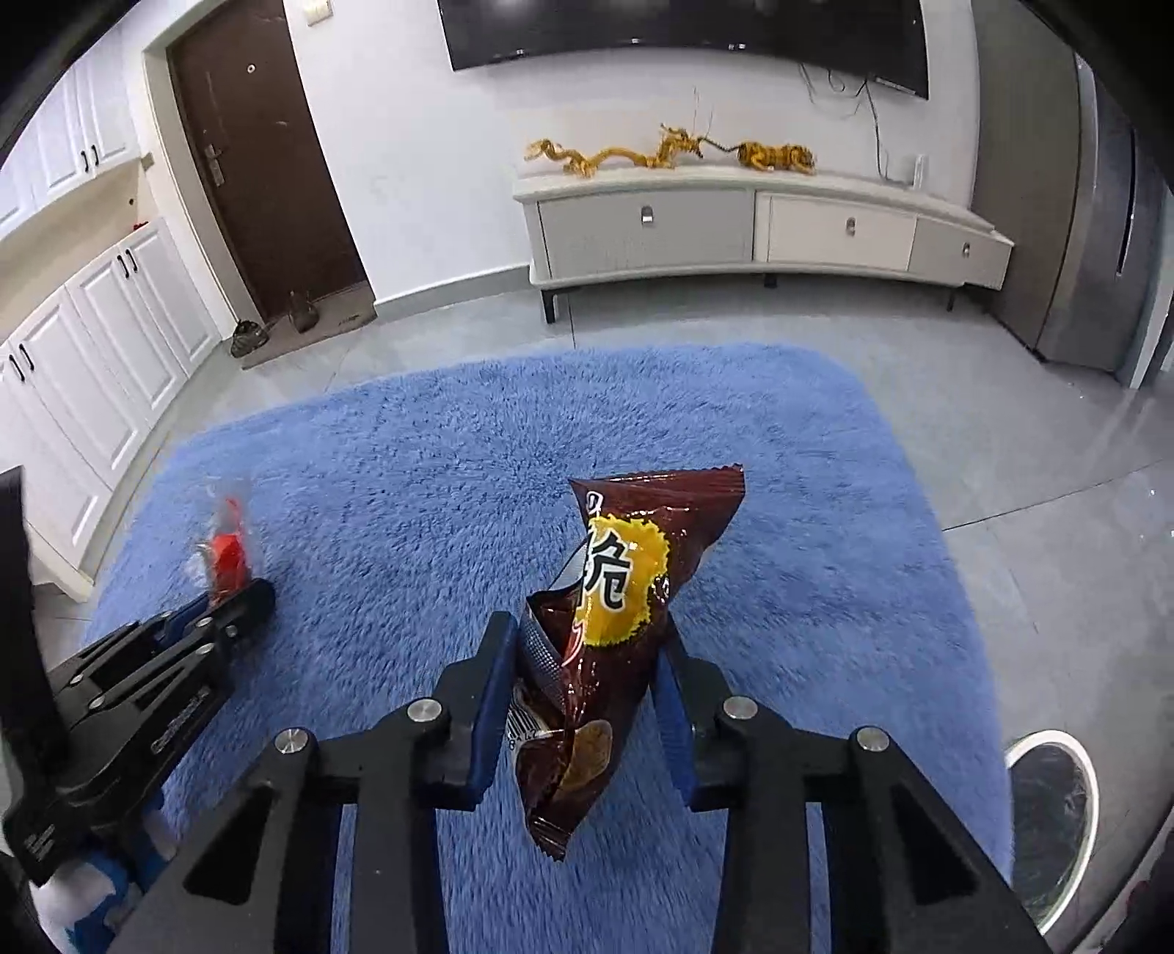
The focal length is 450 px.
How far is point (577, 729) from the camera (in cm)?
9.3
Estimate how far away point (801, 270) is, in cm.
110.6
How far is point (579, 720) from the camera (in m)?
0.093
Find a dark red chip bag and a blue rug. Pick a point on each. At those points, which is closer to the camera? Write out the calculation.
Dark red chip bag: at (593, 634), depth ≈ 9.4 cm
Blue rug: at (413, 505), depth ≈ 20.1 cm
Compare the depths: 9.4 < 20.1
Answer: dark red chip bag
